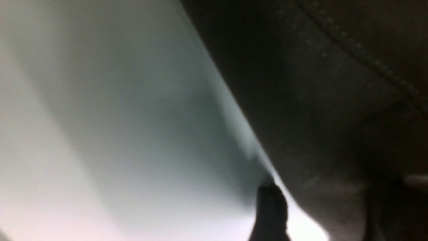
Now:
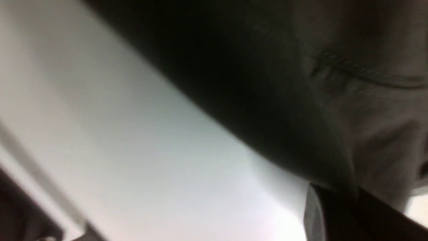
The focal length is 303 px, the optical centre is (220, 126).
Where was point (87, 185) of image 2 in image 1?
[28, 226]
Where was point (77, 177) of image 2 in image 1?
[15, 215]
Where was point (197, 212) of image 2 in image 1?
out of view
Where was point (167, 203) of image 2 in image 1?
out of view
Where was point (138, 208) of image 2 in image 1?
out of view
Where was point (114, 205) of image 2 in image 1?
out of view
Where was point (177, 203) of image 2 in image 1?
out of view
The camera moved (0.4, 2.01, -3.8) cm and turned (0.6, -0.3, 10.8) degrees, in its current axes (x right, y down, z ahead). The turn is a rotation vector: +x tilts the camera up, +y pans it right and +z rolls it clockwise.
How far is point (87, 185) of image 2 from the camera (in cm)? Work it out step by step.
Same point in image 1: (28, 226)
Lens distortion: small
With the camera's turn undone = (28, 226) rotated by (-0.6, 0.3, -10.8) degrees = (52, 263)
Disparity in y = 263 − 185 = 78 px
Pixels from centre = 263 − 126 = 137 px
Depth = (focal length × move down − pixels from centre × move ahead) ÷ disparity = (303 × 2.01 − 137 × (-3.8)) ÷ 78 = (609.03 − (-520.6)) ÷ 78 = 1129.63 ÷ 78 = 14.5 cm
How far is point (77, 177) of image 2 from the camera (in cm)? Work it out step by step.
Same point in image 1: (15, 215)
Lens distortion: small
With the camera's turn undone = (15, 215) rotated by (-0.6, 0.3, -10.8) degrees = (37, 255)
Disparity in y = 255 − 177 = 78 px
Pixels from centre = 255 − 126 = 129 px
Depth = (focal length × move down − pixels from centre × move ahead) ÷ disparity = (303 × 2.01 − 129 × (-3.8)) ÷ 78 = (609.03 − (-490.2)) ÷ 78 = 1099.23 ÷ 78 = 14.1 cm
